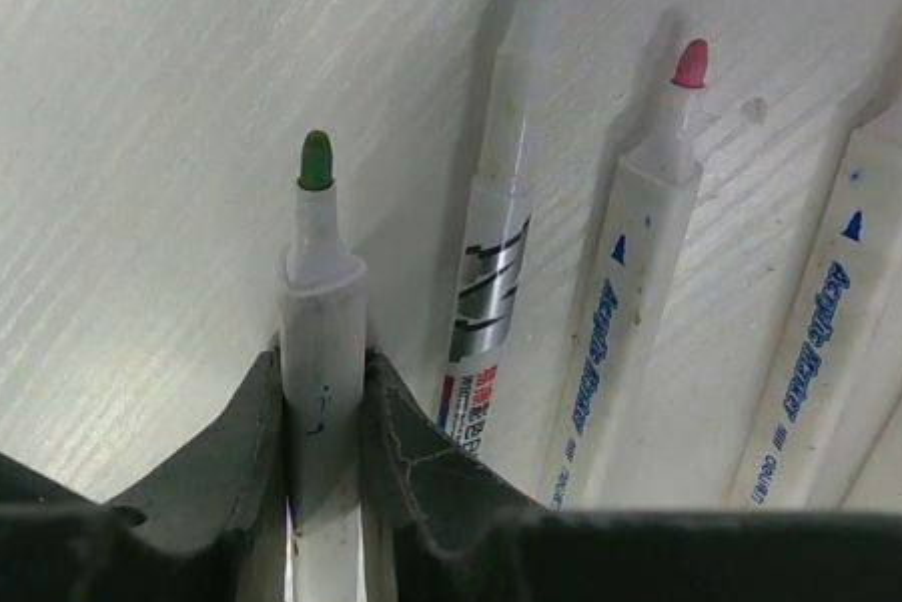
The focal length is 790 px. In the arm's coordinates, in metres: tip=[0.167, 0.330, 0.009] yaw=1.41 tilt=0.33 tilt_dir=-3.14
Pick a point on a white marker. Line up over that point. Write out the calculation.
White marker: pixel (894, 155)
Spot straight below the gripper: (326, 361)
Gap right in the image: about 0.083 m
Gap up in the image: about 0.049 m
Image right, in the arm's axes = (cos(yaw), sin(yaw)) = (cos(1.41), sin(1.41)) = (0.160, 0.987)
Image up, in the arm's axes = (-sin(yaw), cos(yaw)) = (-0.987, 0.160)
Move = gap right * image right + gap up * image up = 0.083 * (0.160, 0.987) + 0.049 * (-0.987, 0.160) = (-0.035, 0.090) m
Target = tip + move = (0.167, 0.330) + (-0.035, 0.090) = (0.132, 0.420) m
Length of the move = sqrt((-0.035)^2 + 0.090^2) = 0.097 m
Already lined up (within 0.02 m)? 0.097 >= 0.02, so no
